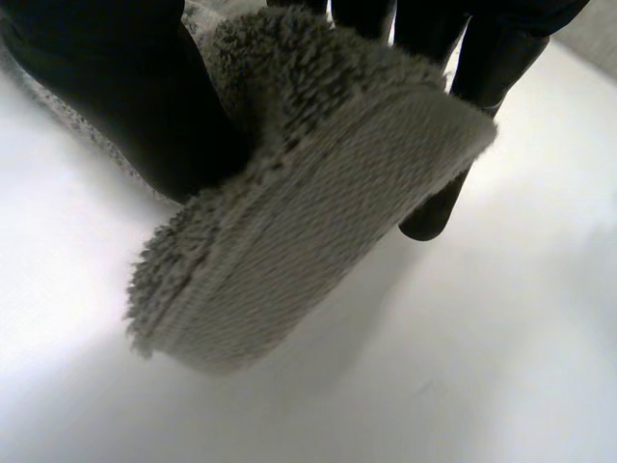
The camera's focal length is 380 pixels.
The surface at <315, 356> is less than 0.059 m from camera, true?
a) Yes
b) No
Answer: b) No
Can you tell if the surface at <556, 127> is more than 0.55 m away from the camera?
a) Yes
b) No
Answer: b) No
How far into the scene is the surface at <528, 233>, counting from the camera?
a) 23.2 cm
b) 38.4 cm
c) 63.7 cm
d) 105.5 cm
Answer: a) 23.2 cm
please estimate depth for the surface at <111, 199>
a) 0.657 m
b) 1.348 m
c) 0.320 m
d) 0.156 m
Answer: d) 0.156 m
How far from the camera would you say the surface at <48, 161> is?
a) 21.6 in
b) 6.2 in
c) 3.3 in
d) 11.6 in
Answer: b) 6.2 in
